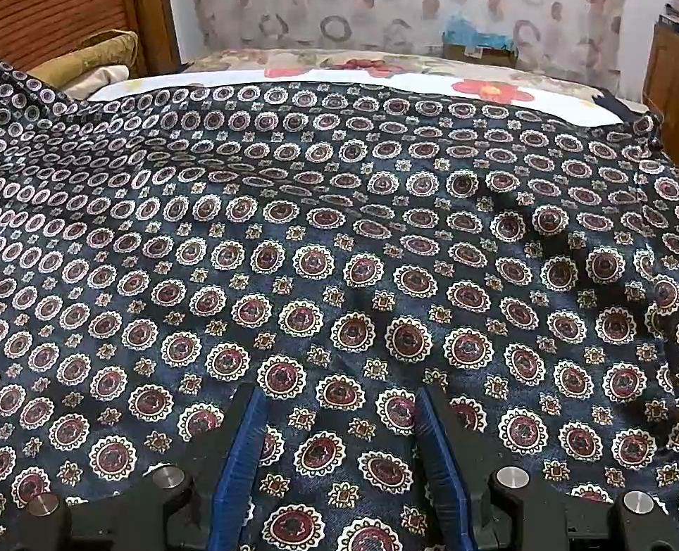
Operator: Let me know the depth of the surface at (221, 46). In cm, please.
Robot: 215.5
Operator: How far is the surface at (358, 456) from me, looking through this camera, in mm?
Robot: 113
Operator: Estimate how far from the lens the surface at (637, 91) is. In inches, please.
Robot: 64.7
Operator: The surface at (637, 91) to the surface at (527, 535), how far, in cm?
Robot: 231.2
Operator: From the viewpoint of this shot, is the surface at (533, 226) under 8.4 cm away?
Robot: nope
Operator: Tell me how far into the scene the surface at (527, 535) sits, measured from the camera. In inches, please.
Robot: 2.3
